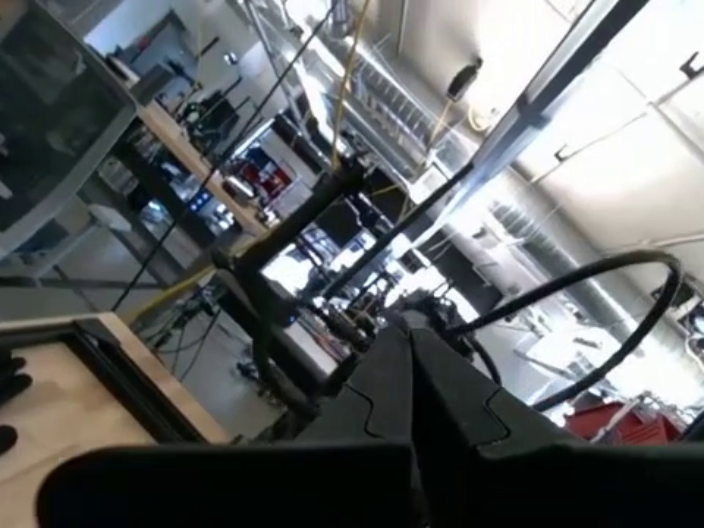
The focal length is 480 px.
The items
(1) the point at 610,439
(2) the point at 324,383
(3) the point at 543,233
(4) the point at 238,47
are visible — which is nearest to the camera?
(2) the point at 324,383

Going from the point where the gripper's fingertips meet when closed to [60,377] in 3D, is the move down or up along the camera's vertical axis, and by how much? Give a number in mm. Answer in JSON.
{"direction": "down", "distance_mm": 127}

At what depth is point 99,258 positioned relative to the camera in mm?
3099

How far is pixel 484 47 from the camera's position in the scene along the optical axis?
3.83 m

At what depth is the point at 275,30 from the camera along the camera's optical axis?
505.8 centimetres

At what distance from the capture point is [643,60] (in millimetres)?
2635

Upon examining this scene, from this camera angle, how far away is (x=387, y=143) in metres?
5.28

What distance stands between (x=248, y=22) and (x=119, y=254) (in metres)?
3.03

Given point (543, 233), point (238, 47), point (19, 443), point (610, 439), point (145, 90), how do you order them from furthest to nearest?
point (238, 47) → point (543, 233) → point (145, 90) → point (610, 439) → point (19, 443)

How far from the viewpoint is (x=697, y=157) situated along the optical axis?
2.73m

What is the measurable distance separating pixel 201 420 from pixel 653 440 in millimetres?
2066

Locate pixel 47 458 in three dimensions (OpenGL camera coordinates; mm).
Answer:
(-322, -206, -507)

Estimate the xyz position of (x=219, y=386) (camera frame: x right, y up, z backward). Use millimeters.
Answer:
(-848, -786, -3062)

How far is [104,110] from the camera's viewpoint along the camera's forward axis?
1.66 m

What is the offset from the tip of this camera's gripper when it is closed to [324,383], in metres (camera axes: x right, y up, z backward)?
(-0.073, -0.246, -0.949)

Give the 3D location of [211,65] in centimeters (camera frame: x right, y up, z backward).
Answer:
(-140.4, 199.6, -482.9)

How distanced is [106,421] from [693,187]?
3.53 meters

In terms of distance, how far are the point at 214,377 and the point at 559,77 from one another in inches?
102.50

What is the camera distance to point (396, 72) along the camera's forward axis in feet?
15.76

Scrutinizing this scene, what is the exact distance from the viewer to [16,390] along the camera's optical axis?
1.727ft

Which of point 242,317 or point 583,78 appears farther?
point 583,78

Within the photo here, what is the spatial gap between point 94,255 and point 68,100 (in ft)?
5.52

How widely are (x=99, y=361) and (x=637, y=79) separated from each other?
124.55 inches

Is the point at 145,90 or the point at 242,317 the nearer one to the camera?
the point at 242,317

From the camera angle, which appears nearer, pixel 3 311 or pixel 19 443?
pixel 19 443

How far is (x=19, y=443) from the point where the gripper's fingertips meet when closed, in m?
0.55

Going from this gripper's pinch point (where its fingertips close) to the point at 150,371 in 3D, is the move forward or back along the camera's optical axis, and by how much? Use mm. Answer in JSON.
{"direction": "forward", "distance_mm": 680}
